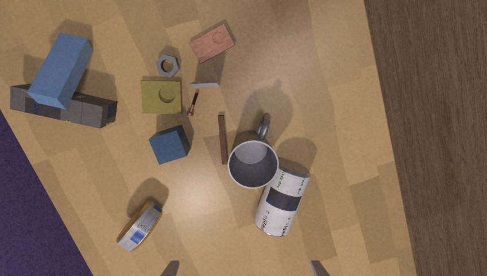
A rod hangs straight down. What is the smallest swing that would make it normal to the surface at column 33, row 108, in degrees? Approximately 0 degrees
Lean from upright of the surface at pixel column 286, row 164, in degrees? Approximately 0 degrees
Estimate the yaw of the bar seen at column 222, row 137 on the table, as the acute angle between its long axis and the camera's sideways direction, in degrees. Approximately 87 degrees
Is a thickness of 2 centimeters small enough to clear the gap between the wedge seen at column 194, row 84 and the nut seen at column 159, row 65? Yes
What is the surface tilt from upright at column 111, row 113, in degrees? Approximately 0 degrees
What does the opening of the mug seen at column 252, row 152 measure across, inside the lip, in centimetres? Approximately 7 centimeters
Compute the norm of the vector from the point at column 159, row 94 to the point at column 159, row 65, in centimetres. Approximately 5 centimeters
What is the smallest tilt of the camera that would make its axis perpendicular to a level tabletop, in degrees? Approximately 15 degrees
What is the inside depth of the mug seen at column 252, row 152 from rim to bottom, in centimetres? Approximately 9 centimeters
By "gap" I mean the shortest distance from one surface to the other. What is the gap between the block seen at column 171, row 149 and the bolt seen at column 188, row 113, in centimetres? Approximately 2 centimeters
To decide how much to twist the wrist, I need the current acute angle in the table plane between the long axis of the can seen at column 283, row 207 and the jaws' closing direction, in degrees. Approximately 73 degrees
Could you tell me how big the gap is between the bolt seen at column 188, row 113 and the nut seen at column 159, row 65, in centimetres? Approximately 4 centimeters
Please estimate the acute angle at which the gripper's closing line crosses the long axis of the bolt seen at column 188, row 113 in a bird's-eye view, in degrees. Approximately 69 degrees
